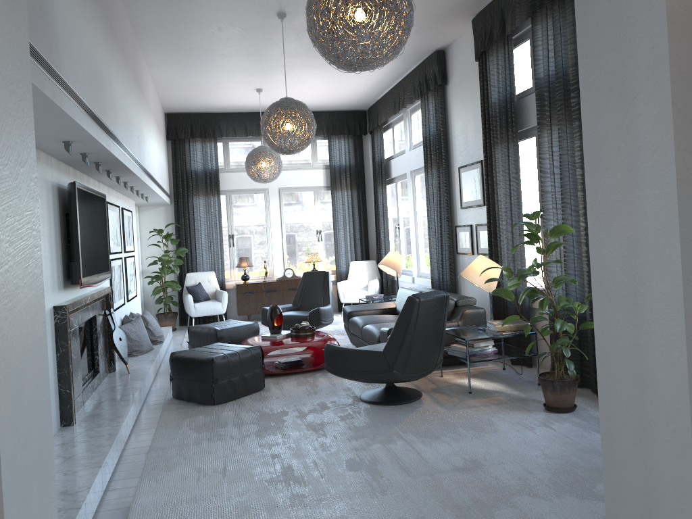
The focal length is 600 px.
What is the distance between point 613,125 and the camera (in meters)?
1.39

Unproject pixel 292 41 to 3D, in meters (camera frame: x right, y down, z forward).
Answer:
(-0.55, -2.03, 6.26)

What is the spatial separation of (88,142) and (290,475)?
221 centimetres

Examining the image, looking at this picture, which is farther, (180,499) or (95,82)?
(95,82)

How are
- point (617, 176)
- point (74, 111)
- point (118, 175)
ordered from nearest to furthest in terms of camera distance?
point (617, 176), point (74, 111), point (118, 175)

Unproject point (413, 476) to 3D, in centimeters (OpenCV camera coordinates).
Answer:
(34, 122, 302)

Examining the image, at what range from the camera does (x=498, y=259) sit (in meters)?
5.69

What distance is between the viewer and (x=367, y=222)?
395 inches

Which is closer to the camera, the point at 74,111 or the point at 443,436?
the point at 74,111

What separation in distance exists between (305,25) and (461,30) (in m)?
1.65

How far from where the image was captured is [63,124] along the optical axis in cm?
297

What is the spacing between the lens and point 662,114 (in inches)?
48.7

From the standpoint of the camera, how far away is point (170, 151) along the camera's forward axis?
935 centimetres

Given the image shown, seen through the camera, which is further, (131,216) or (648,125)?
(131,216)

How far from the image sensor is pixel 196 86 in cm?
779

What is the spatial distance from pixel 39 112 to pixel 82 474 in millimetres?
1754

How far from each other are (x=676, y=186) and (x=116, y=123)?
3862 millimetres

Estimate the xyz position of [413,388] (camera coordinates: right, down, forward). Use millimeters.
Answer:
(540, 1214, 4759)

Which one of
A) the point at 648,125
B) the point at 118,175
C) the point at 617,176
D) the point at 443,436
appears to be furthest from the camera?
the point at 118,175

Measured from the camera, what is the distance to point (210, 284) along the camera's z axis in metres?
9.18

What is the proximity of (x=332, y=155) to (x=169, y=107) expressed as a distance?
262 centimetres

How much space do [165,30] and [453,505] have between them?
4.91 m

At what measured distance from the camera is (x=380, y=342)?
5.42 meters
